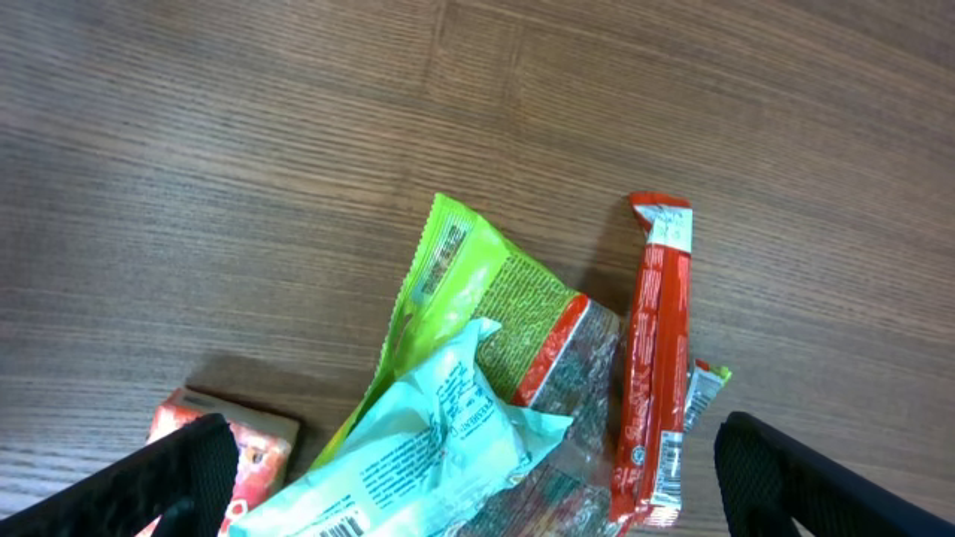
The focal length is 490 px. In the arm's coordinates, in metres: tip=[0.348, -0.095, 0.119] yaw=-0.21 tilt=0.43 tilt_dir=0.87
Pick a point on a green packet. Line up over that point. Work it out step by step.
Green packet: at (478, 291)
Going straight down, the gripper lands at: (418, 325)
Offset right in the picture ≈ 0.026 m
Offset up in the picture ≈ 0.015 m
Picture right, in the arm's axes = (cos(yaw), sin(yaw)) = (cos(-0.21), sin(-0.21)) = (0.978, -0.208)
Picture up, in the arm's axes = (-sin(yaw), cos(yaw)) = (0.208, 0.978)
Move = offset right * picture right + offset up * picture up = 0.026 * (0.978, -0.208) + 0.015 * (0.208, 0.978) = (0.029, 0.009) m
Goal = tip + move = (0.348, -0.095) + (0.029, 0.009) = (0.377, -0.086) m
Distance to move = sqrt(0.029^2 + 0.009^2) = 0.030 m
Lined up before the move (within 0.02 m)? 0.030 >= 0.02, so no
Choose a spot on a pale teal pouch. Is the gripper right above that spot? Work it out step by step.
Pale teal pouch: at (433, 439)
Going straight down, the gripper lands at: (418, 325)
Offset right in the picture ≈ 0.001 m
Offset up in the picture ≈ -0.035 m
Picture right, in the arm's axes = (cos(yaw), sin(yaw)) = (cos(-0.21), sin(-0.21)) = (0.978, -0.208)
Picture up, in the arm's axes = (-sin(yaw), cos(yaw)) = (0.208, 0.978)
Move = offset right * picture right + offset up * picture up = 0.001 * (0.978, -0.208) + (-0.035) * (0.208, 0.978) = (-0.006, -0.034) m
Goal = tip + move = (0.348, -0.095) + (-0.006, -0.034) = (0.342, -0.129) m
Distance to move = sqrt((-0.006)^2 + (-0.034)^2) = 0.035 m
Lined up (within 0.02 m)? 0.035 >= 0.02, so no
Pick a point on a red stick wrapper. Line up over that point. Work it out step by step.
Red stick wrapper: at (654, 358)
Going straight down, the gripper lands at: (418, 325)
Offset right in the picture ≈ 0.102 m
Offset up in the picture ≈ -0.015 m
Picture right, in the arm's axes = (cos(yaw), sin(yaw)) = (cos(-0.21), sin(-0.21)) = (0.978, -0.208)
Picture up, in the arm's axes = (-sin(yaw), cos(yaw)) = (0.208, 0.978)
Move = offset right * picture right + offset up * picture up = 0.102 * (0.978, -0.208) + (-0.015) * (0.208, 0.978) = (0.097, -0.036) m
Goal = tip + move = (0.348, -0.095) + (0.097, -0.036) = (0.445, -0.131) m
Distance to move = sqrt(0.097^2 + (-0.036)^2) = 0.103 m
Lined up before the move (within 0.02 m)? 0.103 >= 0.02, so no
